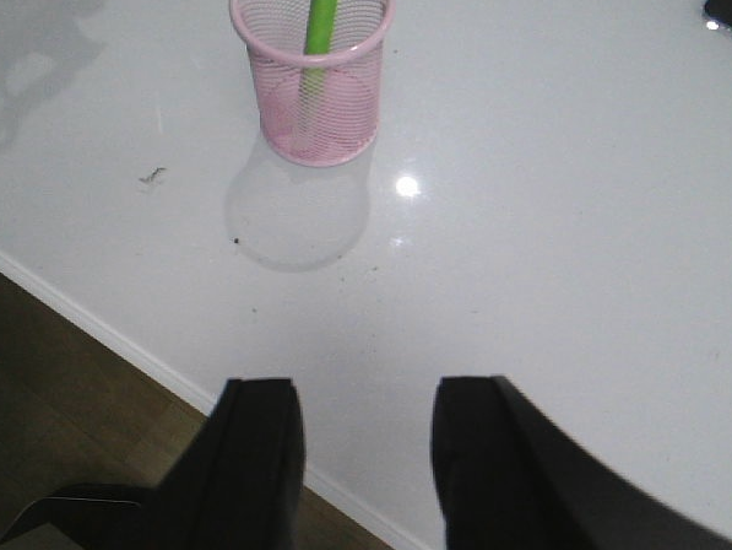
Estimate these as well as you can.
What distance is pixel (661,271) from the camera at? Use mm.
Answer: 375 mm
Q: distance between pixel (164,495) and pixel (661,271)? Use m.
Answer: 0.361 m
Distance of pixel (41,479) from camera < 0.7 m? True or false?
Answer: false
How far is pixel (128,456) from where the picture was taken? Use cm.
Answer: 107.2 cm
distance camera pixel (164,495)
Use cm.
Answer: 8.1 cm
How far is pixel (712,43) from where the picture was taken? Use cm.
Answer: 45.1 cm
